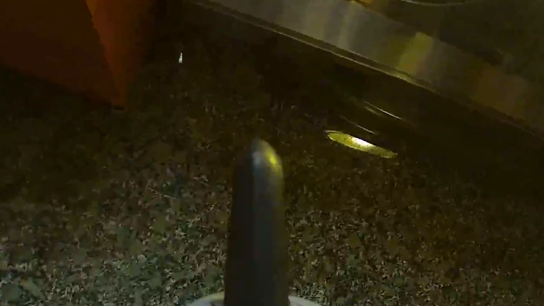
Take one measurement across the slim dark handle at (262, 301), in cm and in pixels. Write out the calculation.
Real span ≈ 1.6 cm
Edges: (224, 304), (289, 300)
Span in the image = √((289 - 224)² + (304 - 300)²) = 65 px
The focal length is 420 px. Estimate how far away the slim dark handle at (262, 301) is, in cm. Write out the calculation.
Depth = focal length × real span / span in the image = 420 × 1.6 / 65 = 10.3 cm
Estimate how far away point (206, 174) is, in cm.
53.0
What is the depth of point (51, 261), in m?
0.479
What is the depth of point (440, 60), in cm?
54.3
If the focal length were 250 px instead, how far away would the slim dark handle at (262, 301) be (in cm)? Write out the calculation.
Depth = focal length × real span / span in the image = 250 × 1.6 / 65 = 6.2 cm
